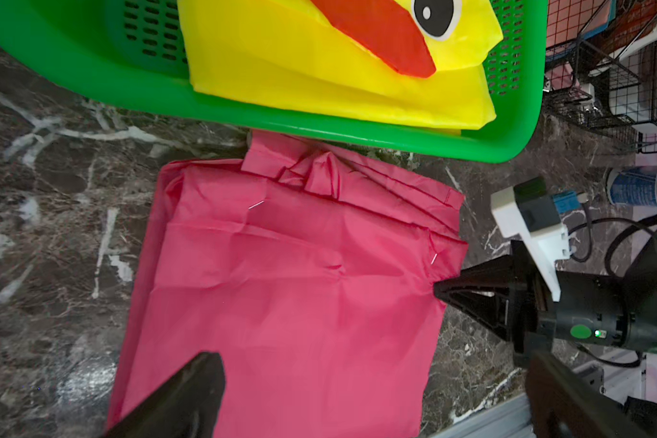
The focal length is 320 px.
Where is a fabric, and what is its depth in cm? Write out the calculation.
Position in the image: (302, 243)
Endpoints: (135, 279), (434, 348)
Apparent span = sqrt((434 - 135)**2 + (348 - 279)**2) = 307 px
True span ~ 27.9 cm
Depth = focal length * true span / apparent span = 320 * 27.9 / 307 = 29.1 cm
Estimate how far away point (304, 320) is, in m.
0.27
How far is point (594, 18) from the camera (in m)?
0.38
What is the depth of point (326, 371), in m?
0.28
